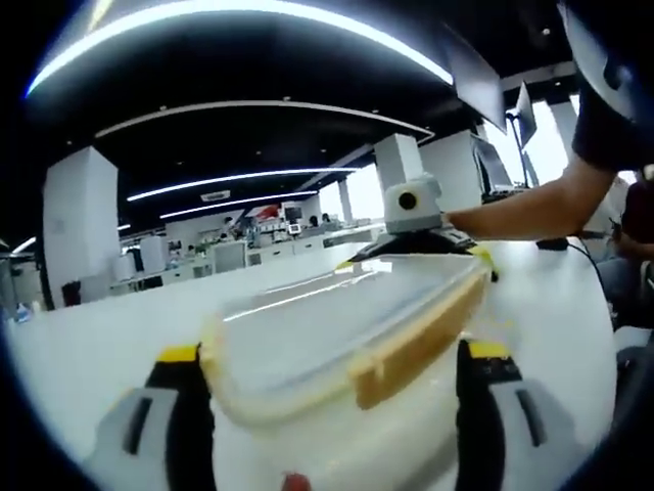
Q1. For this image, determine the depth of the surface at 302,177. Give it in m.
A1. About 5.749 m.

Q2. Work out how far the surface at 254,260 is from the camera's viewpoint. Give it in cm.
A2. Approximately 241.6 cm.

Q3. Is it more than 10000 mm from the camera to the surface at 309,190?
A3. no

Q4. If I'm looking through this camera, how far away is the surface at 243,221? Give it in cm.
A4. Depth: 535.9 cm.

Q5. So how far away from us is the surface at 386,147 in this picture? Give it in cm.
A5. It's about 443.9 cm away.

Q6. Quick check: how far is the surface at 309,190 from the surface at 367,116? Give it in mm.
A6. Somewhere around 2849 mm.

